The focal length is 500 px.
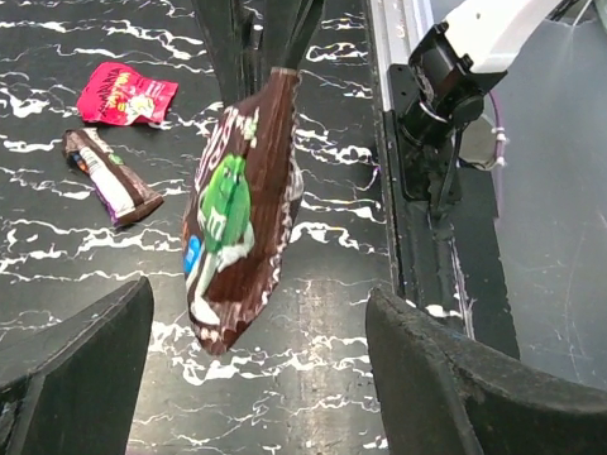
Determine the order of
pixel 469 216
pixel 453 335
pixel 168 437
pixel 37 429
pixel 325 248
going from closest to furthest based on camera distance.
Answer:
pixel 37 429, pixel 453 335, pixel 168 437, pixel 325 248, pixel 469 216

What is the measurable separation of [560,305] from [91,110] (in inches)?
22.33

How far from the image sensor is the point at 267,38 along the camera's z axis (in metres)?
0.17

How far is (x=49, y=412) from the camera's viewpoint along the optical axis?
0.249ft

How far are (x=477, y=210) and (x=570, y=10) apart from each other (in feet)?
1.33

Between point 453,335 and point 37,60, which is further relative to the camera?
point 37,60

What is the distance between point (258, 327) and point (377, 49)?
409 millimetres

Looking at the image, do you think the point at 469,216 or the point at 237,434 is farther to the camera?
the point at 469,216

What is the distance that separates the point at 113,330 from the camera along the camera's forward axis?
0.356 feet

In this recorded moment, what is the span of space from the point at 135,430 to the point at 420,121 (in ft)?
1.44

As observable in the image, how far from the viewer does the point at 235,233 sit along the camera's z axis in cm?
10.8

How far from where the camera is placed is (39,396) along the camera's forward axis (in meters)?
0.07

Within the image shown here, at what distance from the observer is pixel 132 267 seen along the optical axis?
1.606 feet

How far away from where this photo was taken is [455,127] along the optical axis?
559 mm

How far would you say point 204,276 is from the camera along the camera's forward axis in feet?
0.37

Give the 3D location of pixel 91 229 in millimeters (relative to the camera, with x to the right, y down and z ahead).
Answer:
(-219, 2, 497)

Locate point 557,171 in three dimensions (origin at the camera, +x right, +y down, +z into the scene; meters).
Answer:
(0.318, -0.071, 0.650)

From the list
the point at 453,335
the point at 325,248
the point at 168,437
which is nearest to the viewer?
the point at 453,335

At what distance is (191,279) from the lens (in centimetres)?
11.6

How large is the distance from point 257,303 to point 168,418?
381 mm

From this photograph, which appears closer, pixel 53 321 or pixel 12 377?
pixel 12 377

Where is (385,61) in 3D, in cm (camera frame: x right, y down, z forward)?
(10.7, -22.0, 66.9)

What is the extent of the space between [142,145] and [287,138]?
18.96 inches
